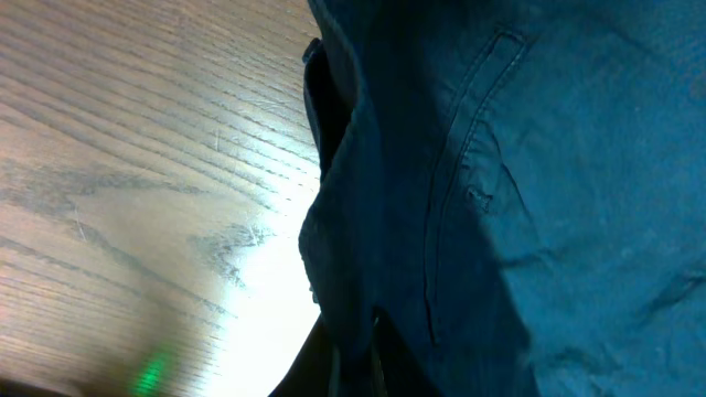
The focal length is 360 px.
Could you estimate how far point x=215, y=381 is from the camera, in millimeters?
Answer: 244 millimeters
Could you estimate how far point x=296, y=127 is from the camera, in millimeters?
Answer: 173 millimeters
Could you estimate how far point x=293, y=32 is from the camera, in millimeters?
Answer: 155 millimeters
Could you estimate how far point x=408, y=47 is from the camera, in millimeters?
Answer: 159 millimeters
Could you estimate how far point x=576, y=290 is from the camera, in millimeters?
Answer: 208 millimeters
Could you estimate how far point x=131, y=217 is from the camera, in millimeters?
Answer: 193 millimeters
